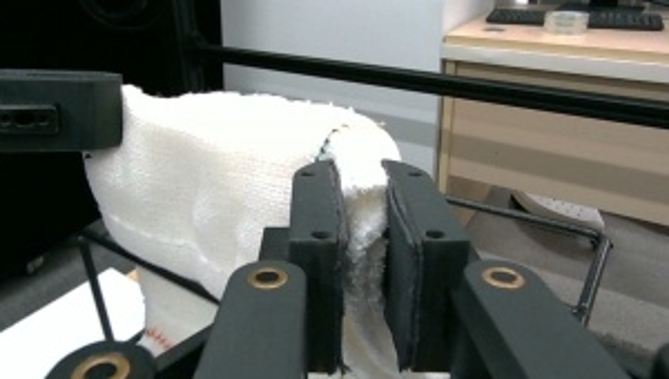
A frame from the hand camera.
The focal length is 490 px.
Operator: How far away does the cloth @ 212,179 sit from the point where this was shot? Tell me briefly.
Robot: 157 mm, roughly.
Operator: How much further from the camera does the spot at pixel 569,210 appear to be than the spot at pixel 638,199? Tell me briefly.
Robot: Roughly 455 mm.
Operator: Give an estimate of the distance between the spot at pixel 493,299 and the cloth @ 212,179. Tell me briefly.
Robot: Looks like 111 mm.
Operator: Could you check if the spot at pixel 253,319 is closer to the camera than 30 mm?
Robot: no
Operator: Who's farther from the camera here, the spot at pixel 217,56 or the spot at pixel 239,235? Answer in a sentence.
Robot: It's the spot at pixel 217,56.
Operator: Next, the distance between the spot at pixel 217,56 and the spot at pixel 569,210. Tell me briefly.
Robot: Approximately 1260 mm.
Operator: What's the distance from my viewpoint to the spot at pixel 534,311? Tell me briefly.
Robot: Looks like 63 mm.
